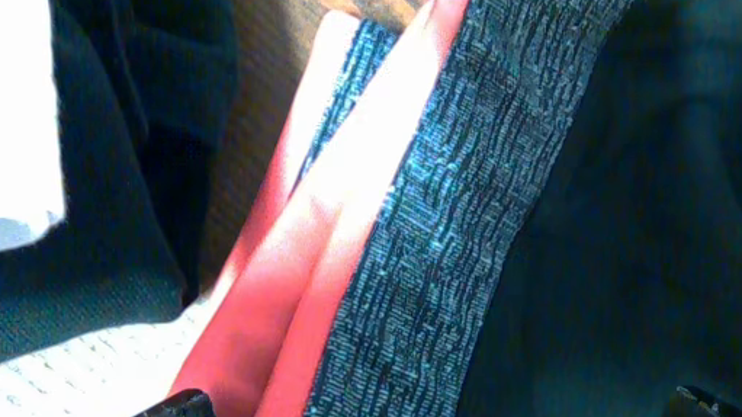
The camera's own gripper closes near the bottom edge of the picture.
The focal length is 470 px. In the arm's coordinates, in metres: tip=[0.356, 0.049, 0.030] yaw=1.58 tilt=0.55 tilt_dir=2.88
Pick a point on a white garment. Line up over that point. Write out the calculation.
White garment: pixel (19, 199)
Spot straight below the gripper: (414, 374)
Gap right in the picture: about -0.057 m
Gap up in the picture: about 0.036 m
Picture right, in the arm's axes = (cos(yaw), sin(yaw)) = (cos(1.58), sin(1.58)) = (-0.009, 1.000)
Picture up, in the arm's axes = (-sin(yaw), cos(yaw)) = (-1.000, -0.009)
Move = gap right * picture right + gap up * picture up = -0.057 * (-0.009, 1.000) + 0.036 * (-1.000, -0.009) = (-0.035, -0.057) m
New position = tip + move = (0.356, 0.049) + (-0.035, -0.057) = (0.321, -0.008) m
Distance to move = sqrt((-0.035)^2 + (-0.057)^2) = 0.067 m
Lined up to begin with (within 0.02 m)? 0.067 >= 0.02, so no
